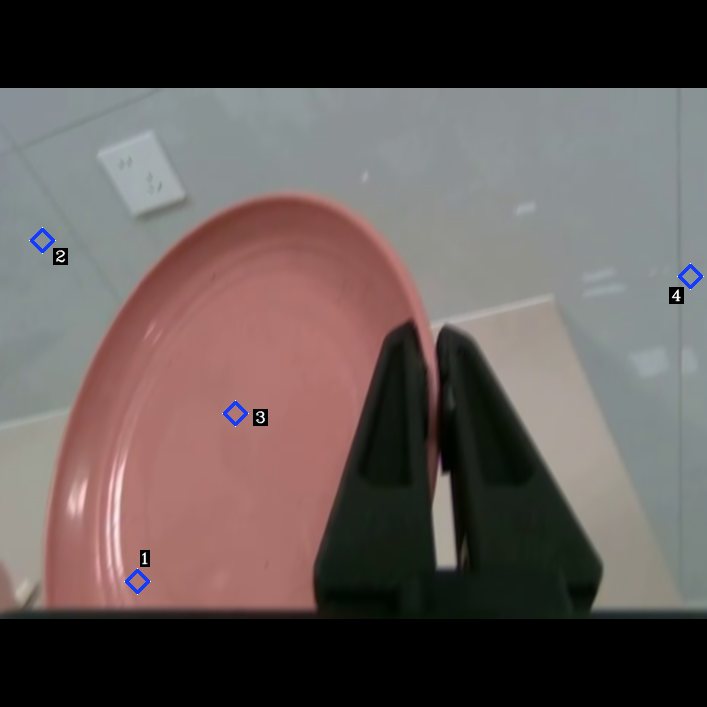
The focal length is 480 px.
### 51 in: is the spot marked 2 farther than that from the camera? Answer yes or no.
no

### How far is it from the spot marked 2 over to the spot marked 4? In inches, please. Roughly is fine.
32 in

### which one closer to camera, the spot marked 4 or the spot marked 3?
the spot marked 3

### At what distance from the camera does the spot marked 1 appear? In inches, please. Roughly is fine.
6 in

